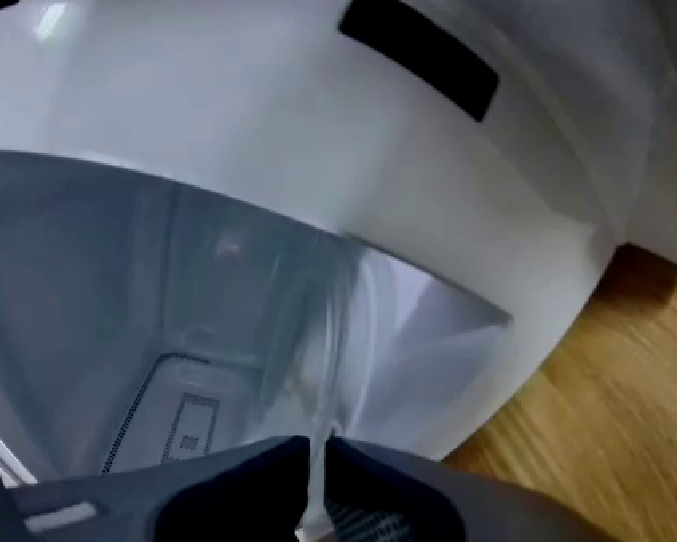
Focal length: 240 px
> Measure how far the surface at (190,416) and the surface at (484,334) are from each other. Report lengths in inches. Just the number.
12.8
> Of the surface at (146,325) and the surface at (494,451), which has the smaller depth?
surface at (494,451)
> depth of the surface at (484,334)
Report lengths in inches. Just the number.
2.3
> Can you tell how far the surface at (264,326) is from the camera? Report lengths in inches. Just the number.
12.1
> Checking: how far is the surface at (449,223) from my camera right now? Report lengths in inches. Just the number.
1.4
> i need the depth for the surface at (459,461)
Report lengths in inches. Just the number.
3.2
> what is distance of the surface at (190,416) to the camera
Report lengths in inches. Just the number.
9.1
